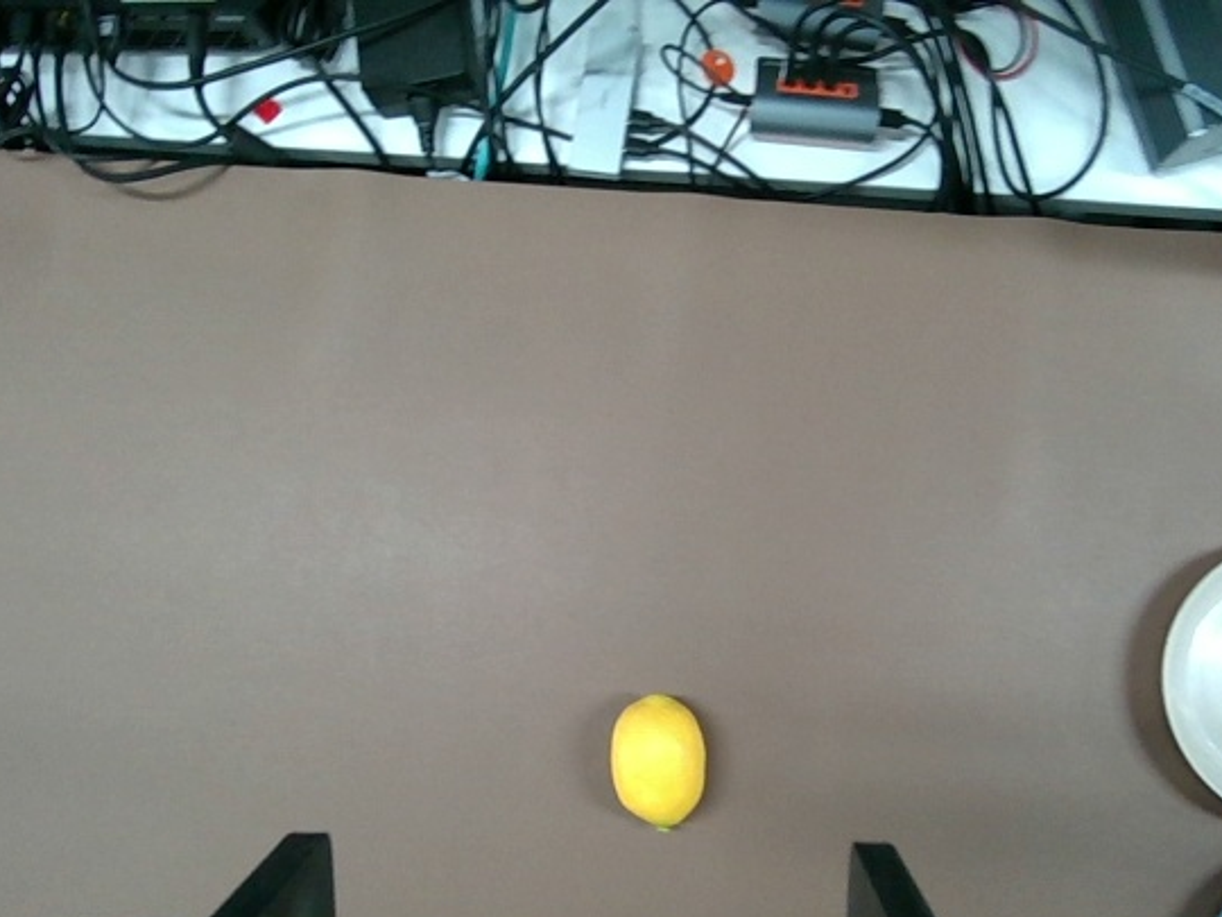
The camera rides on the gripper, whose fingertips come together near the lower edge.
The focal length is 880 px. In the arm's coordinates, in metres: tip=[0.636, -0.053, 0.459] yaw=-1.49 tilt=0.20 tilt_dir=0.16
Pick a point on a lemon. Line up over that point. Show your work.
Lemon: at (659, 757)
Going straight down, the gripper lands at: (646, 718)
Gap right in the picture ~ 0.009 m
Gap up in the picture ~ -0.025 m
Picture right, in the arm's axes = (cos(yaw), sin(yaw)) = (cos(-1.49), sin(-1.49)) = (0.081, -0.997)
Picture up, in the arm's axes = (-sin(yaw), cos(yaw)) = (0.997, 0.081)
Move = gap right * picture right + gap up * picture up = 0.009 * (0.081, -0.997) + (-0.025) * (0.997, 0.081) = (-0.024, -0.011) m
Target = tip + move = (0.636, -0.053) + (-0.024, -0.011) = (0.612, -0.064) m
Length of the move = sqrt((-0.024)**2 + (-0.011)**2) = 0.026 m
Already lined up (within 0.02 m)? 0.026 >= 0.02, so no
